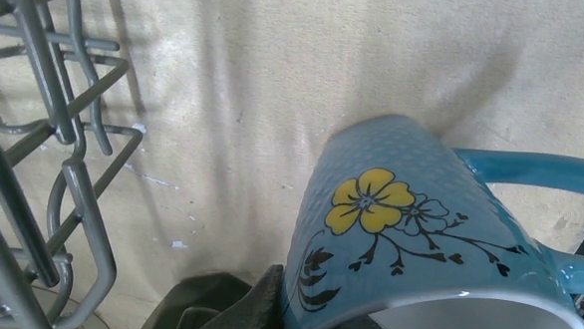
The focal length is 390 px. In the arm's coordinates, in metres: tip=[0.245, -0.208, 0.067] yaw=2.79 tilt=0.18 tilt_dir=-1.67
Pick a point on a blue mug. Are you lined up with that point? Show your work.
Blue mug: at (406, 243)
Going straight down, the gripper lands at: (302, 272)
Error right in the picture ≈ 0.030 m
Error up in the picture ≈ 0.047 m
Picture right, in the arm's axes = (cos(yaw), sin(yaw)) = (cos(2.79), sin(2.79)) = (-0.939, 0.344)
Picture up, in the arm's axes = (-sin(yaw), cos(yaw)) = (-0.344, -0.939)
Move = error right * picture right + error up * picture up = 0.030 * (-0.939, 0.344) + 0.047 * (-0.344, -0.939) = (-0.044, -0.034) m
New position = tip + move = (0.245, -0.208) + (-0.044, -0.034) = (0.201, -0.242) m
Length of the move = sqrt((-0.044)^2 + (-0.034)^2) = 0.056 m
Lined up (within 0.02 m)? 0.056 >= 0.02, so no
